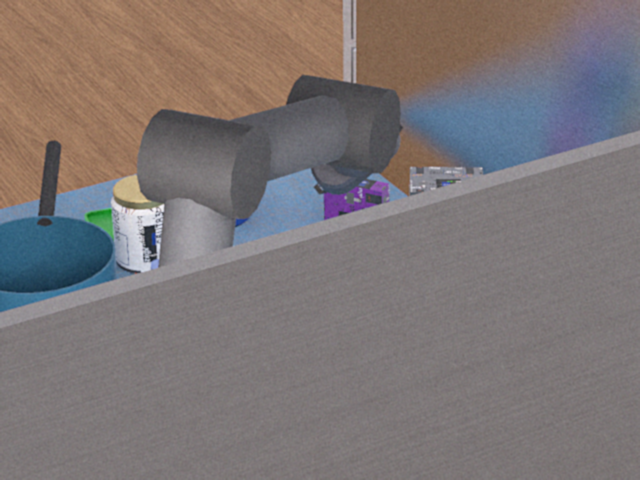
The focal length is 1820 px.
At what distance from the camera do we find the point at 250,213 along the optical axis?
188.7cm

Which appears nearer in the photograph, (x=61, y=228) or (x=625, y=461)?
(x=625, y=461)

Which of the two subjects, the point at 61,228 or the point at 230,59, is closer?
the point at 61,228

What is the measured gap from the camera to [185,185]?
1847 millimetres

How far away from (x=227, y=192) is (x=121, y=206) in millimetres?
658

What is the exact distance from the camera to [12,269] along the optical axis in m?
2.441

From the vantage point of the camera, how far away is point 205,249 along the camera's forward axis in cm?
187.1

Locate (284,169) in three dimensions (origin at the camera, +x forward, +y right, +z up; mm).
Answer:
(1950, -38, 76)

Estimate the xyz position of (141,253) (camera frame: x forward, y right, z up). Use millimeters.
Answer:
(2483, -244, -18)

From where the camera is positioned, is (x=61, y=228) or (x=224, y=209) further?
(x=61, y=228)

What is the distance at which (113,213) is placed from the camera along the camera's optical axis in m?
2.480

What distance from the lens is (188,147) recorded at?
6.045 ft

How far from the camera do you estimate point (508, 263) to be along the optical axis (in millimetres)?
1532

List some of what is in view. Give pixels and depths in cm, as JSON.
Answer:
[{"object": "jar", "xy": [135, 226], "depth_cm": 246.2}]

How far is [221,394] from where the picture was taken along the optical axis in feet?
4.715

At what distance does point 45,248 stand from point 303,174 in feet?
1.585

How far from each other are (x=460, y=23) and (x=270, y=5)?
2616 millimetres

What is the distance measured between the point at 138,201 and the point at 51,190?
122 mm
